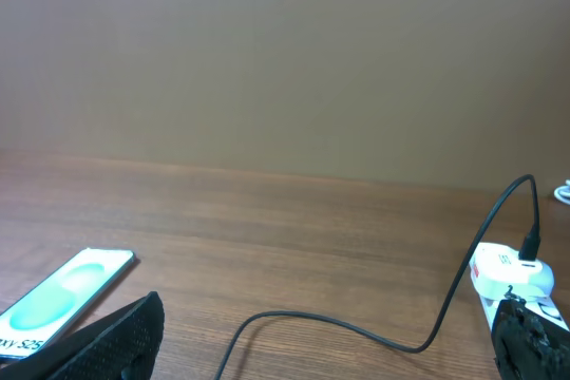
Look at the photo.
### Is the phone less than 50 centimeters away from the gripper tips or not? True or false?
true

